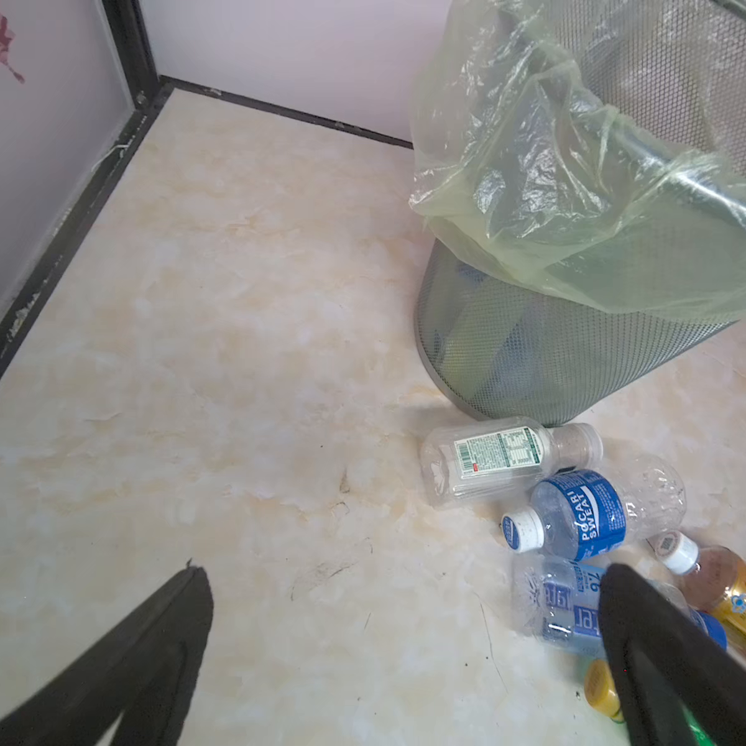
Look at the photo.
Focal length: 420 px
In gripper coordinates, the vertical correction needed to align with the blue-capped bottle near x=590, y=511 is 16.0 cm down.
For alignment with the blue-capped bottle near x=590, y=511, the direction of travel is right.
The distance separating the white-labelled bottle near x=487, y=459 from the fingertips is 25.0 cm.
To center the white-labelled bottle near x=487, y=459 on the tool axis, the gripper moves 7.3 cm right and 13.1 cm down.
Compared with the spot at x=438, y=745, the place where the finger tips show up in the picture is higher.
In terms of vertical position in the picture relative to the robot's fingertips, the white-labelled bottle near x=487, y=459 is further up.
